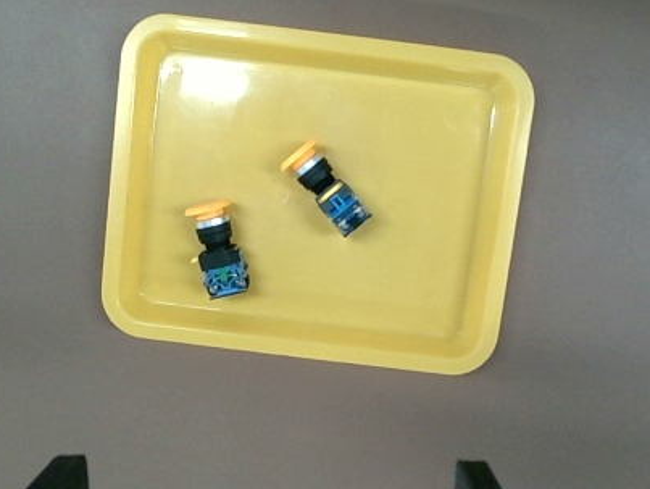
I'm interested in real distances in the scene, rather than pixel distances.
Query: What is the direct line distance between pixel <423, 447> and pixel <79, 443>?
Result: 0.312m
Query: Can the camera see the yellow tray right now? Reply YES or NO.
Result: YES
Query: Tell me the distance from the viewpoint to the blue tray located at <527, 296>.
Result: No blue tray in view, so I can't say.
Query: what is distance of pixel <150, 229> to the camera
Result: 0.541m
